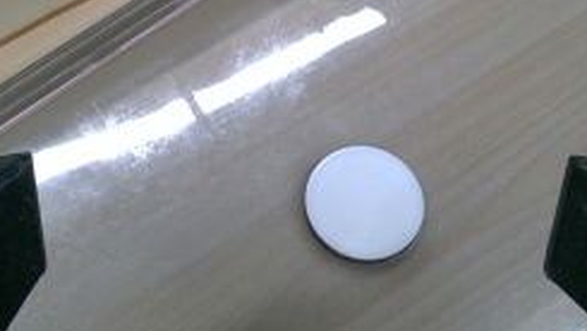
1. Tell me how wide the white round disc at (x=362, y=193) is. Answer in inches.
1.4
